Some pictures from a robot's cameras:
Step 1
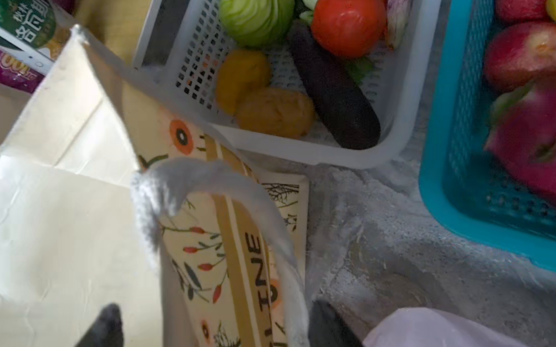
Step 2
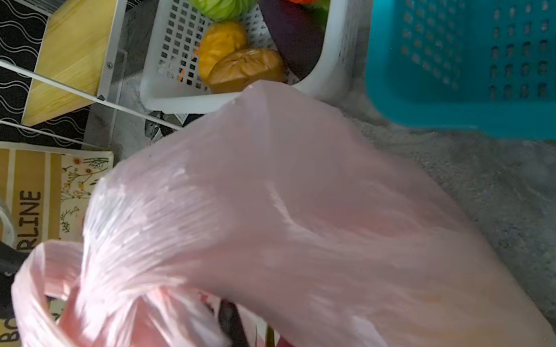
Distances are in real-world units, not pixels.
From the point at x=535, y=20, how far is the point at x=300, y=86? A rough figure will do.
18 centimeters.
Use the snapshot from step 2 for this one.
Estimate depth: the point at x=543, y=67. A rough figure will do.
27 centimeters.
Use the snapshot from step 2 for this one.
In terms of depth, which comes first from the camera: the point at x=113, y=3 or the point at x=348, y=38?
The point at x=348, y=38.
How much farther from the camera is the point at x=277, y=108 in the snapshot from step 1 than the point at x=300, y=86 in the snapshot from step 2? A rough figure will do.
10 centimeters.
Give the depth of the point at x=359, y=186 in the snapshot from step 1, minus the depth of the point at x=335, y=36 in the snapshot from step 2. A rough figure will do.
13 centimeters.
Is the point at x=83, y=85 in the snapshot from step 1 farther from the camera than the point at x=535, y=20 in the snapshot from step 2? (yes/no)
No.
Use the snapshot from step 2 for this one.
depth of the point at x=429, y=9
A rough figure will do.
25 centimeters.
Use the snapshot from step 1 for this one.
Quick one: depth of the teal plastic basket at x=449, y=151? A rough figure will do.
27 centimeters.
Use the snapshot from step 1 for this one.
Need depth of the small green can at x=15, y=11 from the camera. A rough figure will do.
24 centimeters.
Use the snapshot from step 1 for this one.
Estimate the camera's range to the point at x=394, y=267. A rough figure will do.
35 centimeters.
